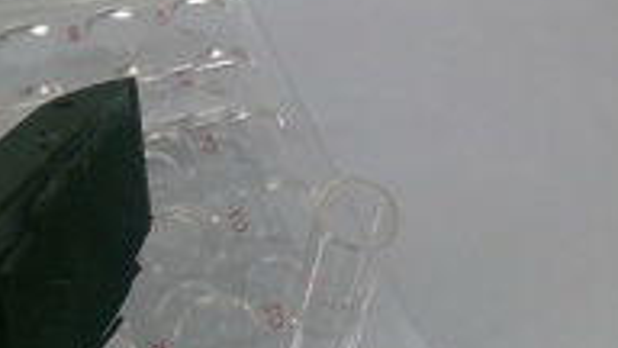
<question>Looking at this photo, what's the depth of the spot at (168, 220) in mm?</question>
<answer>It's roughly 165mm from the lens.</answer>
<question>Quick one: how much further out is the spot at (487, 294) than the spot at (17, 104) in mm?</question>
<answer>Just about 54mm.</answer>
<question>How far away does the spot at (555, 262) sit from the point where this was shot in mm?</question>
<answer>I'd say 245mm.</answer>
<question>Need to know the nearer one: the spot at (600, 204) or the spot at (88, 53).</question>
<answer>Should be the spot at (88, 53).</answer>
<question>From the camera, how far is the spot at (107, 59) in mm?</question>
<answer>Roughly 193mm from the viewpoint.</answer>
